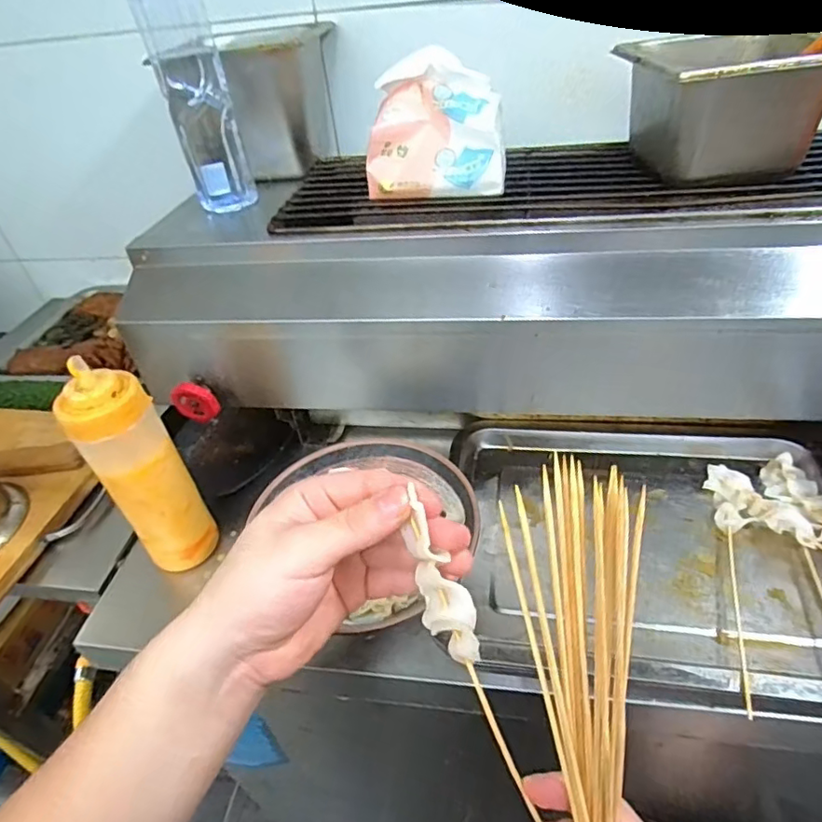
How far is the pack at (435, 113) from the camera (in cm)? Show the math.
Opposite edges: (435, 45), (435, 198)
Physical size ≈ 14.3 cm
Apparent size = 198 − 45 = 153 px
Focal length ≈ 550 px
Distance = focal length × physical size ÷ apparent size = 550 × 14.3 ÷ 153 = 51.4 cm
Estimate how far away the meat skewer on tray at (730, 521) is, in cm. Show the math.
Opposite edges: (708, 467), (753, 713)
Physical size ≈ 20.2 cm
Apparent size = √((753 − 708)² + (713 − 467)²) = 250 px
Distance = focal length × physical size ÷ apparent size = 550 × 20.2 ÷ 250 = 44.4 cm
